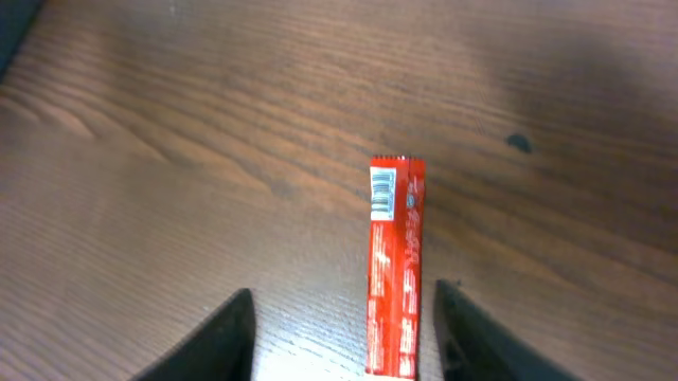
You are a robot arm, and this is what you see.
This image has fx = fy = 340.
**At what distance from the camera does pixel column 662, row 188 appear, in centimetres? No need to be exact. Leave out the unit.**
18

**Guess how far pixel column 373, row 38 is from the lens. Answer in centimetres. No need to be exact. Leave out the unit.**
24

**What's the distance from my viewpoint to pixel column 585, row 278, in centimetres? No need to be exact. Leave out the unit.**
18

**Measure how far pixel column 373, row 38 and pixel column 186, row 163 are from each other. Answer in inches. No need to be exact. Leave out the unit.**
6

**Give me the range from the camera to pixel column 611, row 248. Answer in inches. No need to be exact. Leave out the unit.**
7

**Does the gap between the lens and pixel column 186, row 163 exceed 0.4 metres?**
nope

